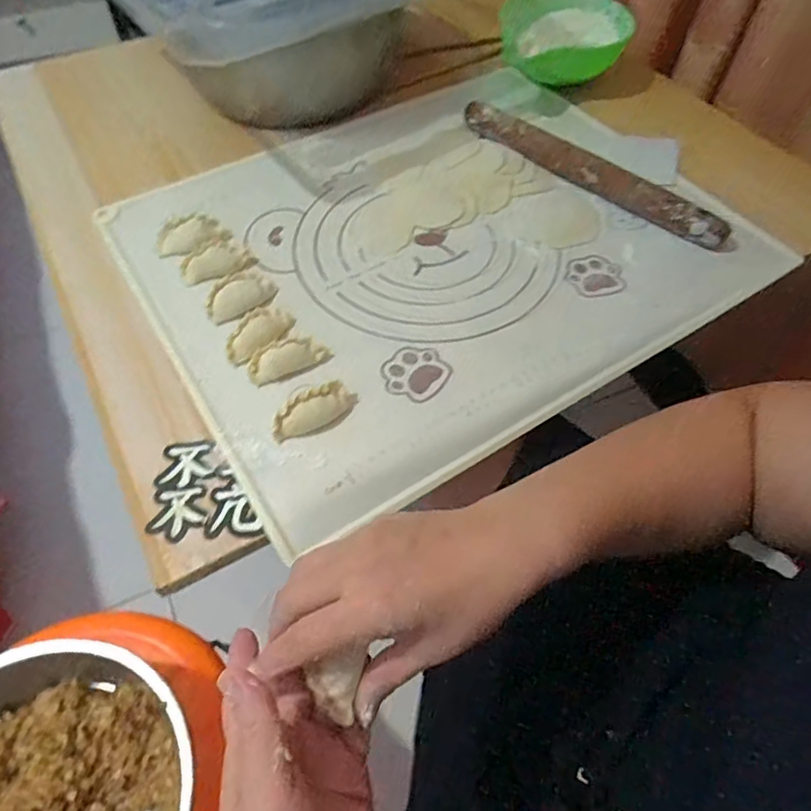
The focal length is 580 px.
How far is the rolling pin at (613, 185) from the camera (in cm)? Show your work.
Endpoints: (465, 112), (728, 240)
Real size ≈ 27.5 cm
Apparent size = √((728 − 465)² + (240 − 112)²) = 292 px
Distance from the camera = focal length × real size / apparent size = 580 × 27.5 / 292 = 54.6 cm
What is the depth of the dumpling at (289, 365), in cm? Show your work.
Endpoints: (250, 379), (327, 349)
Real size ≈ 6.2 cm
Apparent size = √((327 − 250)² + (379 − 349)²) = 83 px
Distance from the camera = focal length × real size / apparent size = 580 × 6.2 / 83 = 43.3 cm
